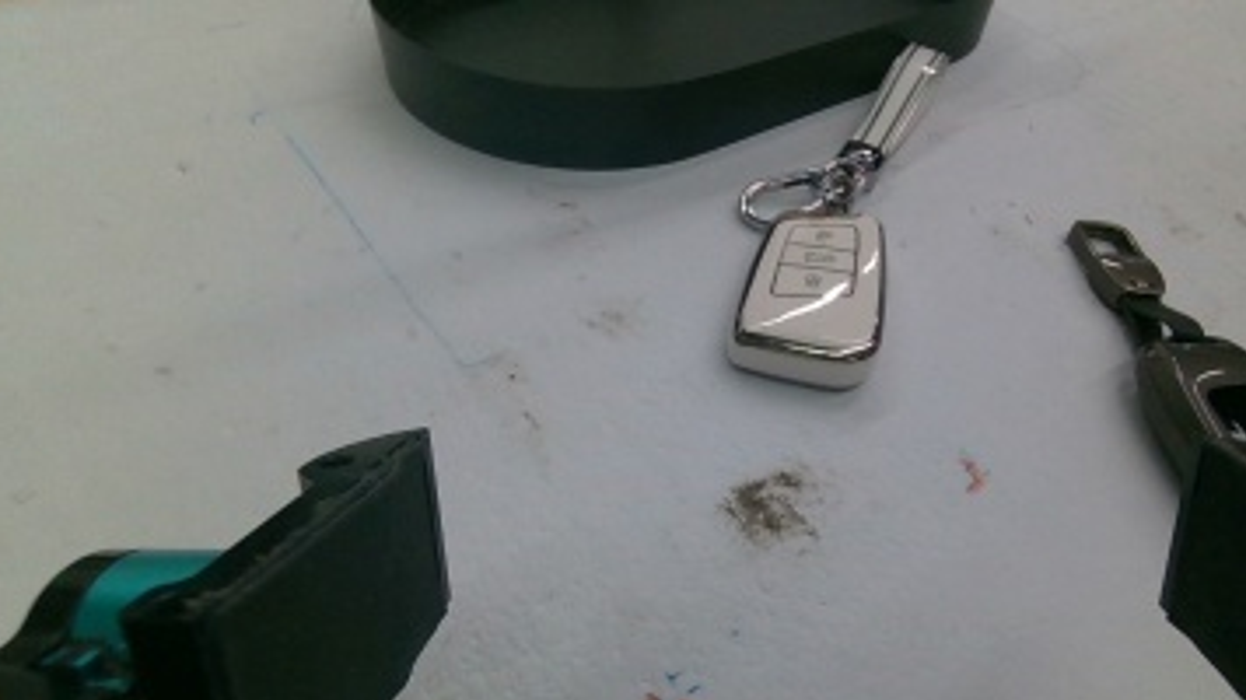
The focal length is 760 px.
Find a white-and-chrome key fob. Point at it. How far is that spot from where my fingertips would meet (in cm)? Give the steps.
Where the fingertips would meet: pixel (793, 470), depth ≈ 11.4 cm
White-and-chrome key fob: pixel (806, 327), depth ≈ 20.2 cm
Ahead = object depth - fingertip depth = 20.2 - 11.4 = 8.8 cm
Right of the fingertips ≈ 1.1 cm
Down from the fingertips ≈ -3.2 cm
Distance = √(ahead² + right² + down²) = √(8.8² + 1.1² + (-3.2)²) = 9.4 cm
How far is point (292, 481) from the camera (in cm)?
17.2
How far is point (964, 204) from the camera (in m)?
0.275
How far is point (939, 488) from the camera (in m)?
0.193
